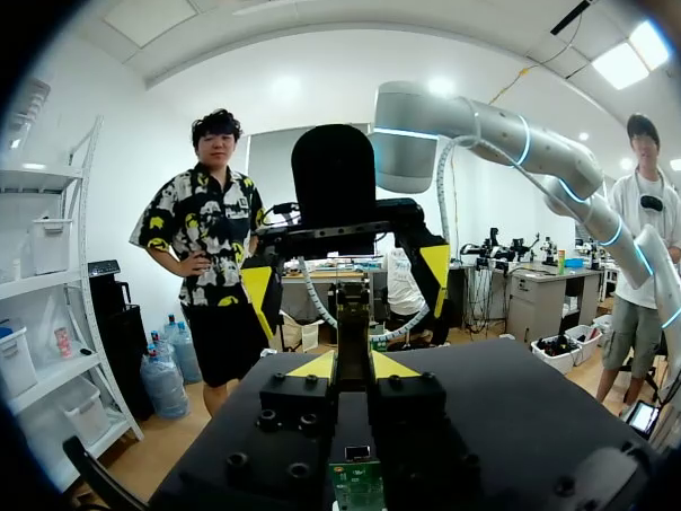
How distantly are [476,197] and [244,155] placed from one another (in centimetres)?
314.9

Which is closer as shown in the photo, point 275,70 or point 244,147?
point 275,70

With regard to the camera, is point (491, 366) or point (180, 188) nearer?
point (491, 366)

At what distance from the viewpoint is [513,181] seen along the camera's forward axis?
2421 millimetres

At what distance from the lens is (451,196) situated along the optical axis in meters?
2.688

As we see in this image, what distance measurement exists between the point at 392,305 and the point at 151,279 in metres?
2.128

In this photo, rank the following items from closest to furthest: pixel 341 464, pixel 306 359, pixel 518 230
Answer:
pixel 341 464
pixel 306 359
pixel 518 230

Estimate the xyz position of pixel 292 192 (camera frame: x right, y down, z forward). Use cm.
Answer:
(-60.4, -79.1, 286.6)

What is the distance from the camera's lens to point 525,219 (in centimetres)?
238.4

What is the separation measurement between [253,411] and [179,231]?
627mm

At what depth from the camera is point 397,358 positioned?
0.521 metres

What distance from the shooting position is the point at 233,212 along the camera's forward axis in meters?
0.783

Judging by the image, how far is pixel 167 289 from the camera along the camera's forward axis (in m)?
1.754

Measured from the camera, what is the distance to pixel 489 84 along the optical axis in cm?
157.6

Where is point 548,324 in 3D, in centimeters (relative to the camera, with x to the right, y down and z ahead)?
(165.1, 53.6, 128.6)

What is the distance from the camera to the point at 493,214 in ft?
8.343

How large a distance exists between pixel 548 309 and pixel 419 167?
1.881 m
